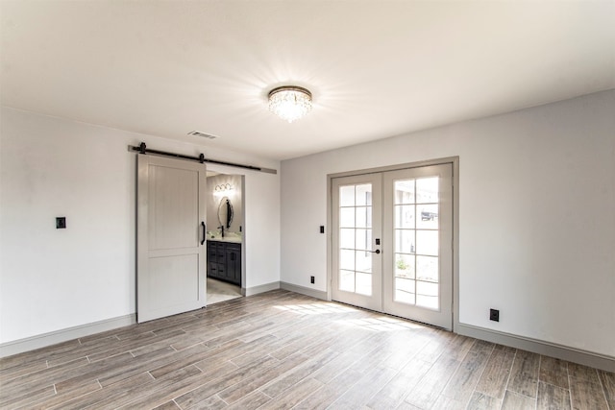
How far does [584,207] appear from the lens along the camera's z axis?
2.60 m

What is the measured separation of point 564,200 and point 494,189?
0.59 meters

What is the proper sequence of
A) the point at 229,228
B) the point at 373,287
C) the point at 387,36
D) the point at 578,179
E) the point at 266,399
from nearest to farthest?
1. the point at 387,36
2. the point at 266,399
3. the point at 578,179
4. the point at 373,287
5. the point at 229,228

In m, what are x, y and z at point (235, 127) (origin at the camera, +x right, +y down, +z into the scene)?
(-0.91, -0.99, 3.54)

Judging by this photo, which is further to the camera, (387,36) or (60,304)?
(60,304)

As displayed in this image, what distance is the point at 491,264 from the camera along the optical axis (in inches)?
122

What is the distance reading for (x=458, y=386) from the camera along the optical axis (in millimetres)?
2297

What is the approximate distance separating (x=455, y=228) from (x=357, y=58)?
2.38 meters

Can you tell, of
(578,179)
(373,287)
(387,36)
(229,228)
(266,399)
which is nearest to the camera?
(387,36)

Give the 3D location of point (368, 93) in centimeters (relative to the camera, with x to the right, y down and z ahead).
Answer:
(56, -102, 257)

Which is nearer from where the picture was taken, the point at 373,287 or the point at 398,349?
the point at 398,349

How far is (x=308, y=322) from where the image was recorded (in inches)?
146

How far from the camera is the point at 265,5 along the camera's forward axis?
1506 millimetres

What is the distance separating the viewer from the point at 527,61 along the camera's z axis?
2047 millimetres

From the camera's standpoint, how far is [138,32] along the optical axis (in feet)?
5.63

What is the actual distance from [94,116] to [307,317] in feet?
11.7

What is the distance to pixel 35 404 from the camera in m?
2.09

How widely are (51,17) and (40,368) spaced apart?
9.64ft

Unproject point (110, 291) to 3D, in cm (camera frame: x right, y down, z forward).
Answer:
(-244, 107, 346)

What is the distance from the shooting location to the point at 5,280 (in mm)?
2799

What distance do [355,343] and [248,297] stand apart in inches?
92.2

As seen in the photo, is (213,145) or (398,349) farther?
(213,145)

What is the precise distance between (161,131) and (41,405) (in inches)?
115
